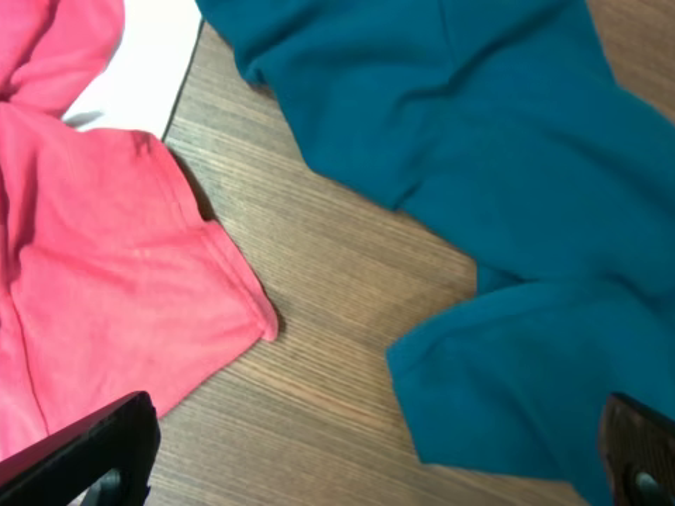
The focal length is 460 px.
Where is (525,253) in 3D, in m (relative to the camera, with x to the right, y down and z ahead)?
(0.120, 0.000, 0.280)

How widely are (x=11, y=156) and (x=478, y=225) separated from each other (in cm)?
26.9

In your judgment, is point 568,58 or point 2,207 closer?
point 2,207

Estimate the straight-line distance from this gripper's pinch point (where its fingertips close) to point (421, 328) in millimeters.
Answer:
185

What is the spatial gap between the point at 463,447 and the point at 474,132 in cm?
19.5

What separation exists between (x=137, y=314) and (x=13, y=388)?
7.3 centimetres

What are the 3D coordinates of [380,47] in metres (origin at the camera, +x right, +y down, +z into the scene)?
(0.027, -0.129, 0.283)

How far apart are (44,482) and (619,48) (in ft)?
1.246

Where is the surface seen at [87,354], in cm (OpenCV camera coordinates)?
(-14.1, 5.8, 27.3)

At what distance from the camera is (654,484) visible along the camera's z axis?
0.075m

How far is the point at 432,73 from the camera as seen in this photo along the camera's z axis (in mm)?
284

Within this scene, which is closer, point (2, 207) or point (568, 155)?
point (2, 207)

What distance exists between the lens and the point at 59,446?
7.4 cm

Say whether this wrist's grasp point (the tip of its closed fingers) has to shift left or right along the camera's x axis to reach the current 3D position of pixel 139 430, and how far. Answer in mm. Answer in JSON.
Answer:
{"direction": "left", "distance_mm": 47}

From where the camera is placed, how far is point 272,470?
0.275m

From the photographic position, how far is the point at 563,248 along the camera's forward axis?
0.907ft

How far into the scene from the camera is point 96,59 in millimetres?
281

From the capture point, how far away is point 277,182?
0.291 metres

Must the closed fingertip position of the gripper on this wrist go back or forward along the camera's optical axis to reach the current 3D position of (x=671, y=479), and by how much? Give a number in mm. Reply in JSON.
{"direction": "back", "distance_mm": 27}

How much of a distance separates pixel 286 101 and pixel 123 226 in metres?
0.118

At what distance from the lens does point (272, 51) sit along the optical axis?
28.0 centimetres

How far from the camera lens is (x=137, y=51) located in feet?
0.947

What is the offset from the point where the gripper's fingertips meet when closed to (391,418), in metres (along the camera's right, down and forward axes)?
(0.025, 0.068, 0.184)

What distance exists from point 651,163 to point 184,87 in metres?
0.301
